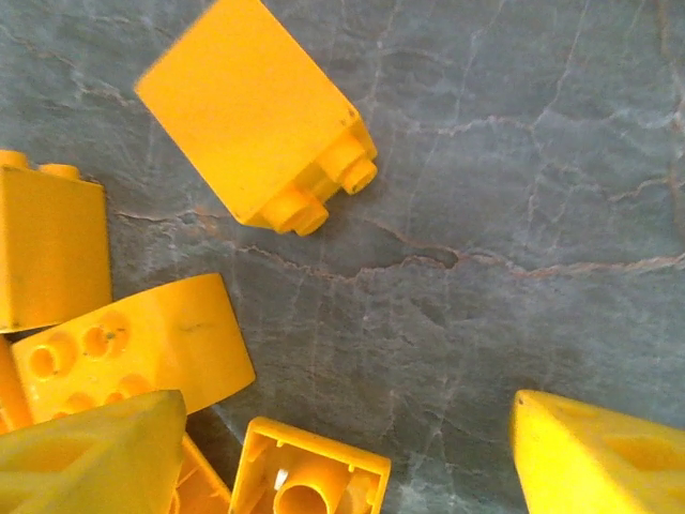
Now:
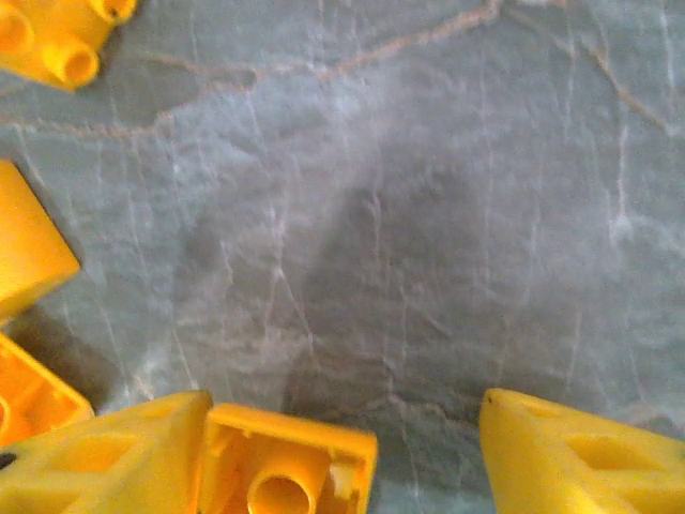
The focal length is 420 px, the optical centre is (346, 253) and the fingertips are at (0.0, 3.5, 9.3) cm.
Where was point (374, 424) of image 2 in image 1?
out of view
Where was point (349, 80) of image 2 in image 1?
[541, 286]
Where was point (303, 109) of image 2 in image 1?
[493, 299]
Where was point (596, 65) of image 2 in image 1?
out of view
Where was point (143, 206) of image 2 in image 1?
[327, 342]
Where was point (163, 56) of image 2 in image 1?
[378, 223]
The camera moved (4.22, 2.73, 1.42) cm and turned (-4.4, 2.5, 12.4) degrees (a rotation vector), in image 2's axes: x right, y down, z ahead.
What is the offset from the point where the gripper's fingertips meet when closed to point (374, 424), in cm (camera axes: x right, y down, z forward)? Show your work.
In image 1: out of view, so can't triangulate
Depth by eye: about 9.7 cm
Right of the camera = (x - centre x) * depth / focal length = (374 - 346) * 9.7 / 420 = 0.6 cm
Down from the camera = (y - centre y) * depth / focal length = (424 - 253) * 9.7 / 420 = 3.9 cm
From the fingertips = (right, down, depth) - fingertips = (0.6, 3.9, 9.7) - (0.0, 3.5, 9.3) = (0.6, 0.4, 0.4) cm
If I closed now, would that point be between the fingertips? yes
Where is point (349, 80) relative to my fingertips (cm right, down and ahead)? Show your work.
In image 1: (541, 286)
Lens distortion: small
Corrected for the turn = (541, 286) rotated by (4.4, -2.5, -12.4) degrees = (518, 214)
Parallax in x = 518 - 349 = 169 px
Pixels from centre = 518 - 346 = 172 px
Depth = (focal length * move right - pixels from centre * move ahead) / parallax = (420 * 4.22 - 172 * 1.42) / 169 = (1772.4 - 244.24) / 169 = 1528.16 / 169 = 9.0 cm
Right of the camera = (x - centre x) * depth / focal length = (349 - 346) * 9.0 / 420 = 0.1 cm
Down from the camera = (y - centre y) * depth / focal length = (80 - 253) * 9.0 / 420 = -3.7 cm
From the fingertips = (right, down, depth) - fingertips = (0.1, -3.7, 9.0) - (0.0, 3.5, 9.3) = (0.1, -7.2, -0.3) cm
If I closed now, would that point be between the fingertips? no
